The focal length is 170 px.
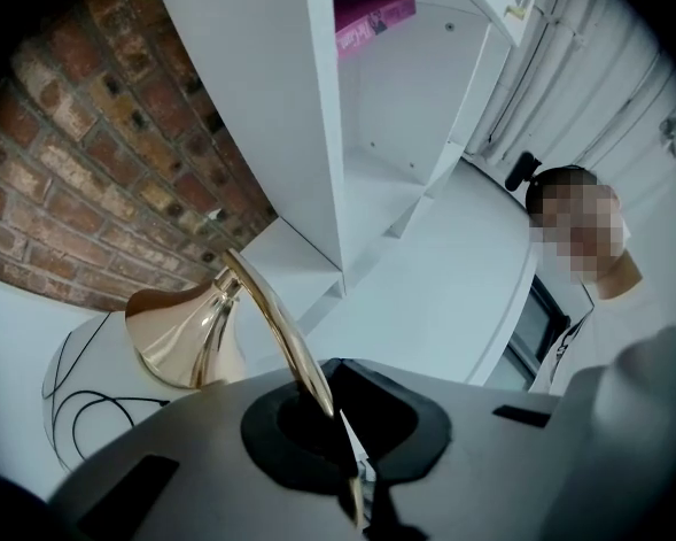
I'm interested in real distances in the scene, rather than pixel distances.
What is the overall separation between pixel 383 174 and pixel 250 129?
0.36m

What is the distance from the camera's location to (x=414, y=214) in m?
0.72

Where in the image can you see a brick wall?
(74, 176)

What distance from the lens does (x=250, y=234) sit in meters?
0.51

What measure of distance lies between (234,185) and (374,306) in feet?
2.20

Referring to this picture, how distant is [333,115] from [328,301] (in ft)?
1.88

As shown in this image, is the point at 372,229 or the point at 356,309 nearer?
the point at 372,229

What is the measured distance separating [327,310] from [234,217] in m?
0.42

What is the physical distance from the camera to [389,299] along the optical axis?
29.84 inches

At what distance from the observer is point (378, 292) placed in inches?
30.16

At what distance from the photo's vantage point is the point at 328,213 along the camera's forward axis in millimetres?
189

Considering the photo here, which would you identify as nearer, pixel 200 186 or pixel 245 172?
pixel 200 186

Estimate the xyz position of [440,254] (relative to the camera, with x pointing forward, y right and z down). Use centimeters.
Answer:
(83.3, 53.7, -8.6)

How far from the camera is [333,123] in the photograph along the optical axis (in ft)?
0.30

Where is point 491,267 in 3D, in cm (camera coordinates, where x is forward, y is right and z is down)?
(81.4, 89.5, -2.4)

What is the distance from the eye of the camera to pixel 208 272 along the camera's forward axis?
0.46 meters

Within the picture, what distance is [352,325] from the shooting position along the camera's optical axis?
72.0cm

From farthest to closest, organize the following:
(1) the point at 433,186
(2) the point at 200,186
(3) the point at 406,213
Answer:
(1) the point at 433,186 → (3) the point at 406,213 → (2) the point at 200,186
